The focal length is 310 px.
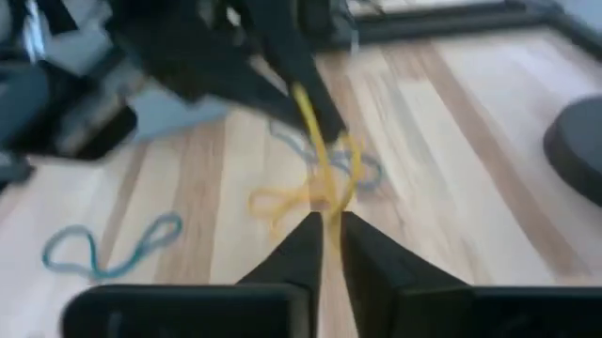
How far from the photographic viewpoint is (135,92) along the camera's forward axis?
0.443 ft

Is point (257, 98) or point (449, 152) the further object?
point (449, 152)

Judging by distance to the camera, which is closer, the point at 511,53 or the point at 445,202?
the point at 445,202

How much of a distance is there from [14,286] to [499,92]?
0.53m

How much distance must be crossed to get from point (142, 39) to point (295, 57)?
56 mm

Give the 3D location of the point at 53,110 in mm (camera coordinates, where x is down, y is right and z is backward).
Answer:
(-24, -96, -116)

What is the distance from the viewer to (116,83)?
12.9 cm

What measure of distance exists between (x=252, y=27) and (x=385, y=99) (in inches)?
11.51

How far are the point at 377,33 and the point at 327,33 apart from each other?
0.255ft

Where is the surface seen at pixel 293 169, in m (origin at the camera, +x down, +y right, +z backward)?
(-0.002, -0.009, -0.314)

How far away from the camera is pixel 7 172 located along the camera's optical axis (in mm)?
326

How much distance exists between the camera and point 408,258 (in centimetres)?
7.0

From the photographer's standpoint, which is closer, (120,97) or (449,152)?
(120,97)

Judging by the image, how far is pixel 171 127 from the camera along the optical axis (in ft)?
1.18

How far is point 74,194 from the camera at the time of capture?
31.0 cm

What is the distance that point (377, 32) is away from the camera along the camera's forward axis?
18.40 inches

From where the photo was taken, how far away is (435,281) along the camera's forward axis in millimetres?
60
